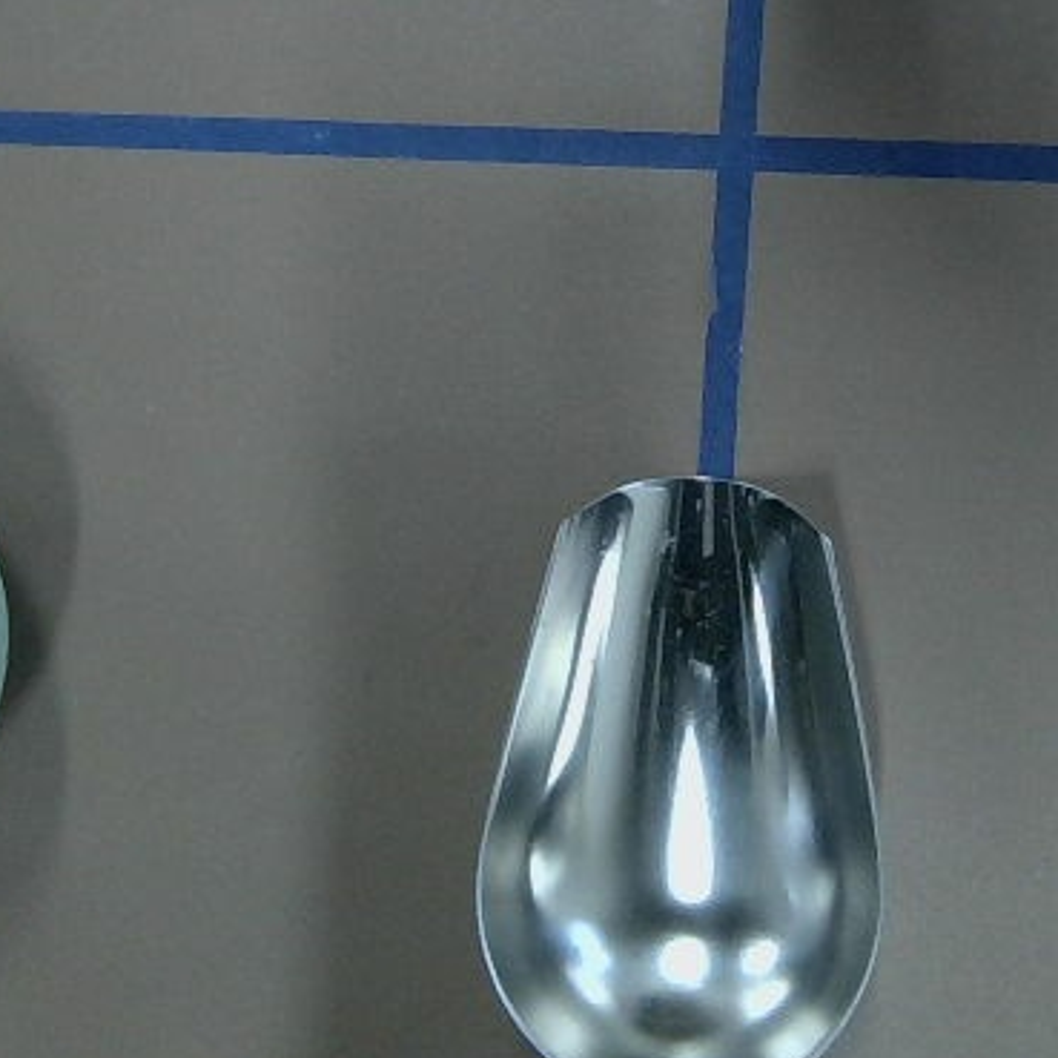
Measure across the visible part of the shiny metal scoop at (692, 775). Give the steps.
Physical span: about 9.4 cm
Edges: (500, 775), (867, 775)
Span in pixels = 867 - 500 = 367 px
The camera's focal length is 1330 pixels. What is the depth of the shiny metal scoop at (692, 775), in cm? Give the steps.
Distance from the camera = focal length * physical span / span in pixels = 1330 * 9.4 / 367 = 34.1 cm
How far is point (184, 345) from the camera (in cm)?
37.9
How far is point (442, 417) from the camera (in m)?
0.370
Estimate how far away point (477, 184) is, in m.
0.371
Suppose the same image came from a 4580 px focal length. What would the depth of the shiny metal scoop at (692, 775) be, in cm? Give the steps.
Distance from the camera = focal length * physical span / span in pixels = 4580 * 9.4 / 367 = 117.3 cm
